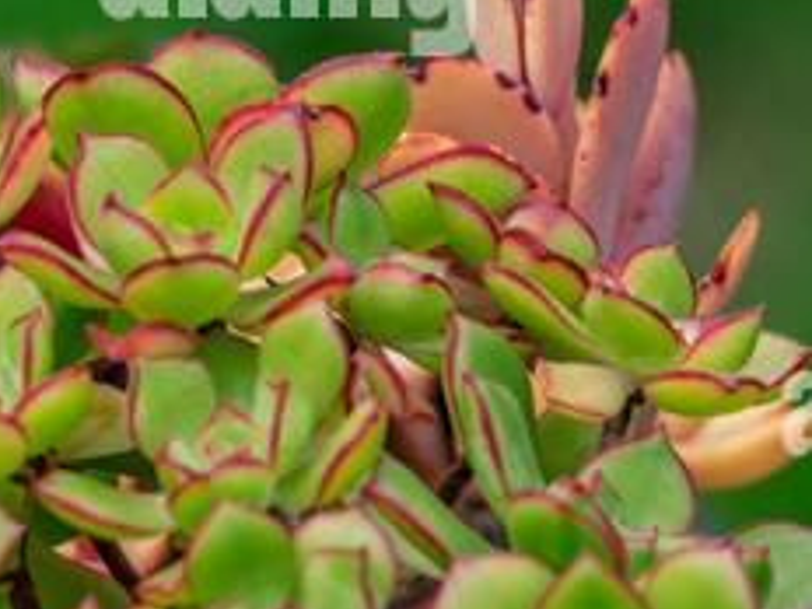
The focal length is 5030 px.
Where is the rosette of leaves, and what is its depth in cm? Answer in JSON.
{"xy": [197, 173], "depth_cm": 66.4}
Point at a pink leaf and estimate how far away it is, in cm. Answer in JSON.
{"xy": [621, 110], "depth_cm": 78.2}
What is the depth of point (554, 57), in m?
0.798
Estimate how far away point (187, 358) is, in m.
0.656
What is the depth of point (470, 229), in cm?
68.2
